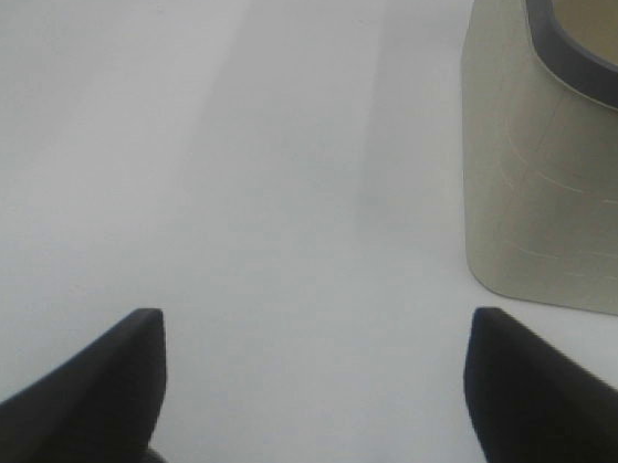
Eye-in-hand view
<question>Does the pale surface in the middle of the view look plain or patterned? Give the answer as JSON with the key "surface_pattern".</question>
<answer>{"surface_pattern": "plain"}</answer>
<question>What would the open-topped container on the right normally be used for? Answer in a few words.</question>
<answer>Holding or storing things</answer>
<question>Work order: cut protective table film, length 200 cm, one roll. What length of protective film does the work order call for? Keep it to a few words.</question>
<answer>200 cm</answer>
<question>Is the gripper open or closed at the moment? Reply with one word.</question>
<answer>Open</answer>
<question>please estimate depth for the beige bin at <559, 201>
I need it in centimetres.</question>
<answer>Close to 31.0 cm.</answer>
